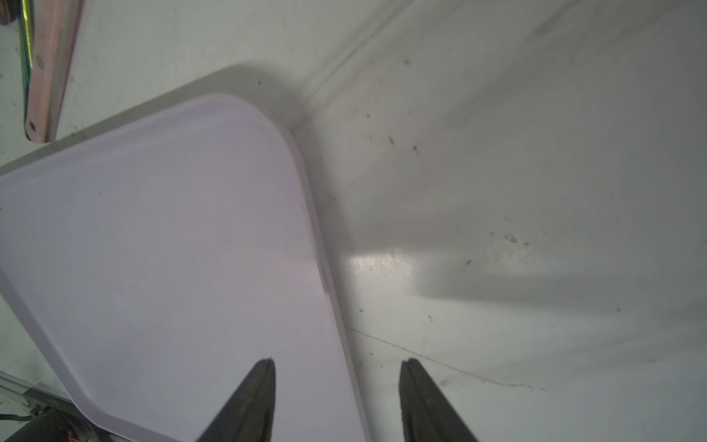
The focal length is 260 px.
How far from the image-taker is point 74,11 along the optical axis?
0.389ft

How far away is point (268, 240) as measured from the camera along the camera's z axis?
127 millimetres

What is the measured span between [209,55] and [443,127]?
9.7 cm

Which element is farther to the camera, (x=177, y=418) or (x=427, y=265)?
(x=177, y=418)

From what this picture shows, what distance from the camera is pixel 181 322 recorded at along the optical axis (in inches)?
6.84

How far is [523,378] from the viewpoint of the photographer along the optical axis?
0.115 meters

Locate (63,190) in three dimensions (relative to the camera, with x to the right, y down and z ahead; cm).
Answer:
(-19.5, -1.9, 16.6)

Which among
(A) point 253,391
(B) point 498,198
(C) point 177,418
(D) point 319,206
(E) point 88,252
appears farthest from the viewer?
(C) point 177,418

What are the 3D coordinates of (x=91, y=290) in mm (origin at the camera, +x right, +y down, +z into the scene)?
(-211, 52, 199)

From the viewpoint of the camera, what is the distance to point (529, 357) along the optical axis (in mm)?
111

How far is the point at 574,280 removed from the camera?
9.6 centimetres

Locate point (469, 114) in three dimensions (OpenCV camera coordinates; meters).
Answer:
(0.038, -0.033, 0.088)

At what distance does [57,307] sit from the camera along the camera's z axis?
23.1 centimetres

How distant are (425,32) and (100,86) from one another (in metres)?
0.160

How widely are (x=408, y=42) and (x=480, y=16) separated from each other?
0.021m

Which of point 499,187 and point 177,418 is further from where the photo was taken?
point 177,418

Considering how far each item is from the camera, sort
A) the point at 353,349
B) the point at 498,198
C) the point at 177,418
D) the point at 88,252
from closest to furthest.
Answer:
the point at 498,198
the point at 353,349
the point at 88,252
the point at 177,418

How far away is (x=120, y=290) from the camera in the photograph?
185 mm

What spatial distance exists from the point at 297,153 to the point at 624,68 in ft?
0.334

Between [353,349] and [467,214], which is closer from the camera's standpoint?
[467,214]

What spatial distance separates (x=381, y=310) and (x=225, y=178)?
0.094 metres

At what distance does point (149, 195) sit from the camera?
141 mm

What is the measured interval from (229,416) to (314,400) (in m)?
0.109
